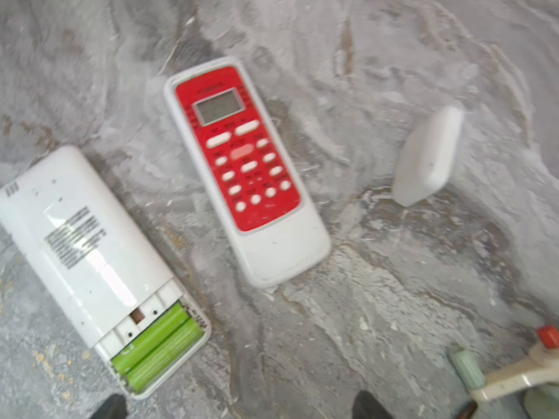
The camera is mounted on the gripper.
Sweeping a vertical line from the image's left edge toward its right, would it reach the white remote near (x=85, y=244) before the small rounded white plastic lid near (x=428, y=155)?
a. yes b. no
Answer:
a
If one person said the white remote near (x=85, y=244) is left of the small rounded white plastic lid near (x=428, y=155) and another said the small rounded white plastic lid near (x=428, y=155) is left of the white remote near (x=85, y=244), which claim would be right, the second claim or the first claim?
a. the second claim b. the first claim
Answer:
b
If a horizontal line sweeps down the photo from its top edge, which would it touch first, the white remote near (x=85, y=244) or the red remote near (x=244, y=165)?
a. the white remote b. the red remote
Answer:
b
